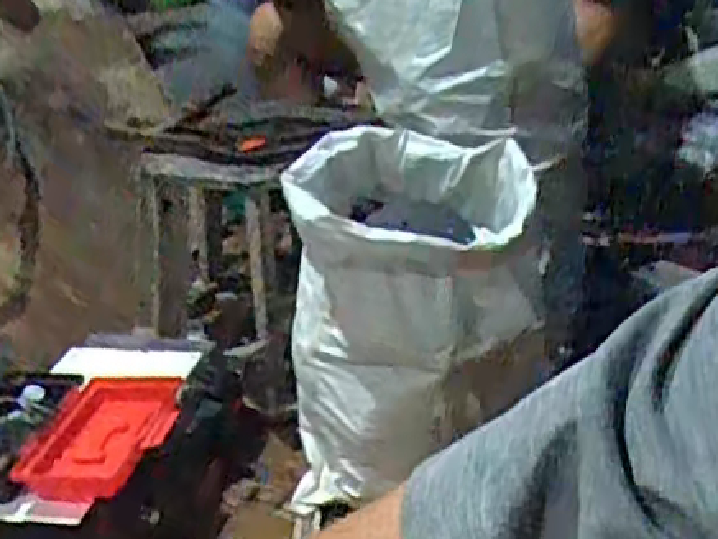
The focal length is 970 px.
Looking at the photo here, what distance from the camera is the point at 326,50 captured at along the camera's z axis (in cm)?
151.1

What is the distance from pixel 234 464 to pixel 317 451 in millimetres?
113

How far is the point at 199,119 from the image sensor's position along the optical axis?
1388mm

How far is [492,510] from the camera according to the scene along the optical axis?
0.264 metres

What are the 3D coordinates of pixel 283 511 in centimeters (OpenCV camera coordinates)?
(-9.5, 30.4, 122.0)

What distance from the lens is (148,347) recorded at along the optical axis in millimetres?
1369

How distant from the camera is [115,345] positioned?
4.628ft

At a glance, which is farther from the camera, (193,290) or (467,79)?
(193,290)

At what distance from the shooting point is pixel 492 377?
1.174 meters

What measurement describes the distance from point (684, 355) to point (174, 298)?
1.412 metres

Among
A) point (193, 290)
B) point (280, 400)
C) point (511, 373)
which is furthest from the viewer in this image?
point (193, 290)

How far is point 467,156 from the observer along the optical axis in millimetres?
1302

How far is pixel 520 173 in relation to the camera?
124.4 cm

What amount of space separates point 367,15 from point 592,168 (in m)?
0.486

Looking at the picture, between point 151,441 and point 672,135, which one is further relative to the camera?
point 672,135

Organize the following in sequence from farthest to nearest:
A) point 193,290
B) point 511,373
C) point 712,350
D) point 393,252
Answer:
point 193,290 > point 511,373 > point 393,252 > point 712,350

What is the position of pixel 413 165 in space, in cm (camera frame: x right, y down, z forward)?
(7.0, -13.5, 125.1)

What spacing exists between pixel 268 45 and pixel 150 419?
781 millimetres

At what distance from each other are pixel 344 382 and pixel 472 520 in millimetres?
913

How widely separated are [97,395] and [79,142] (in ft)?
1.508

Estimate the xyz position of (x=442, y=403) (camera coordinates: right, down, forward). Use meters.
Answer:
(0.100, 0.160, 1.155)

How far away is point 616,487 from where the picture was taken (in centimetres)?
24.7

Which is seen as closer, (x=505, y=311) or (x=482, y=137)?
(x=505, y=311)
